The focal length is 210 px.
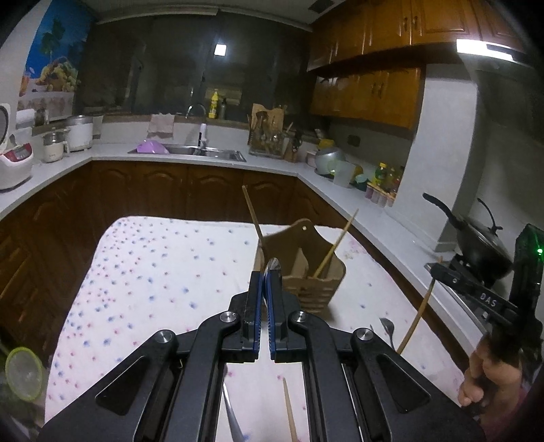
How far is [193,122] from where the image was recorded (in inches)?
60.30

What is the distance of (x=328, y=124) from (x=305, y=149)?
462 millimetres

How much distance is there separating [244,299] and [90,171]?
1.51 m

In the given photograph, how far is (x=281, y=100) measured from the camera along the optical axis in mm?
1724

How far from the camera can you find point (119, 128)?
138.8 cm

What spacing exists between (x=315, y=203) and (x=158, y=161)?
0.96 metres

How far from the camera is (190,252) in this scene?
49.2 centimetres

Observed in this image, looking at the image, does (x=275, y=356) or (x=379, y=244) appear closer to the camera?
(x=275, y=356)

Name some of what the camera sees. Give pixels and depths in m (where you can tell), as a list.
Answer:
- spotted tablecloth [153,272]: 0.399 m
- loose chopstick [289,408]
- metal handle [233,418]
- metal spoon [272,264]

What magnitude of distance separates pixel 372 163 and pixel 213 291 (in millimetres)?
1461

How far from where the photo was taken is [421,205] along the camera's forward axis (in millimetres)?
754

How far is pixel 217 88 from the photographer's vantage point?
1580 mm

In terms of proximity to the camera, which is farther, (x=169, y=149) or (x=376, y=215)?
(x=169, y=149)

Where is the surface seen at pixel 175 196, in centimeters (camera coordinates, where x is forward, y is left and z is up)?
(126.6, 55.7, 17.3)

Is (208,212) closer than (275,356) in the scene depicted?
No

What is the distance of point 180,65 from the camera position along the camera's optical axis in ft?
4.59

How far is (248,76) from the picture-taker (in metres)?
1.58

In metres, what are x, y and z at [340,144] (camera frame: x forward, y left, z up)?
(1.758, -0.731, 0.736)
